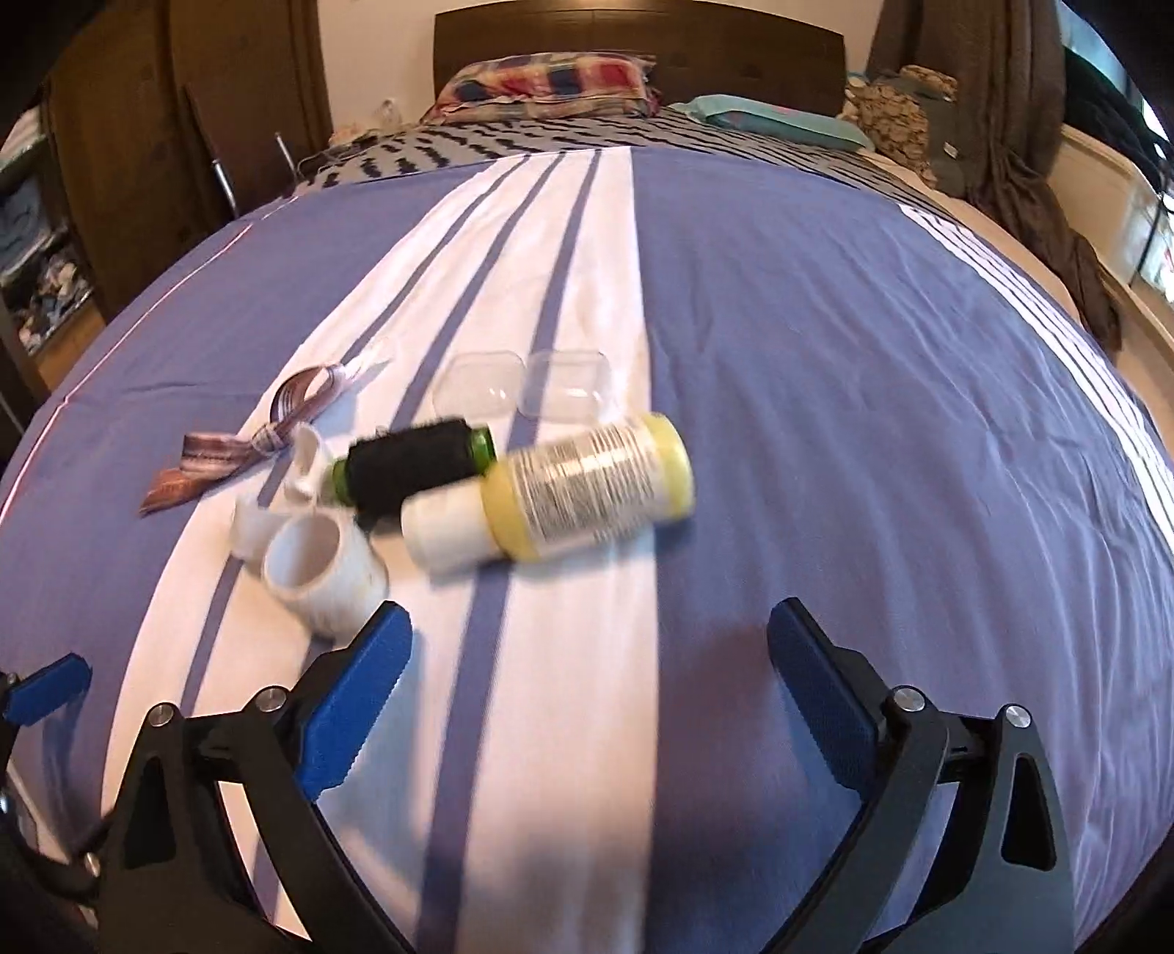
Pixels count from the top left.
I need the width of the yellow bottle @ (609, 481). 3.0 cm
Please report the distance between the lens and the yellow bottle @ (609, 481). 11.7 cm
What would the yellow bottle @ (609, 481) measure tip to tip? 8.2 cm
